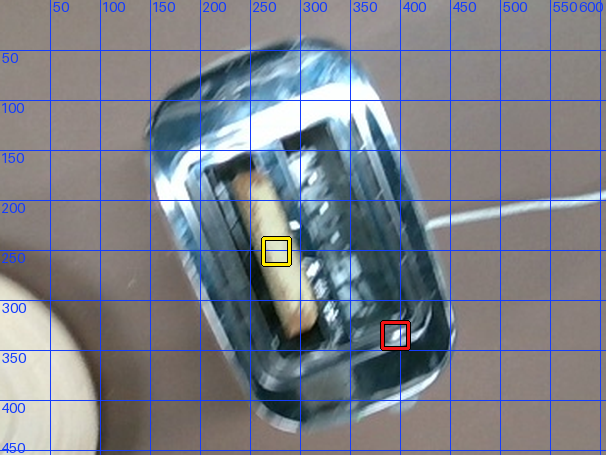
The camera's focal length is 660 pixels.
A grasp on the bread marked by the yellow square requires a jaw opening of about 0.03 m.
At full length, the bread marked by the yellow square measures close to 0.11 m.
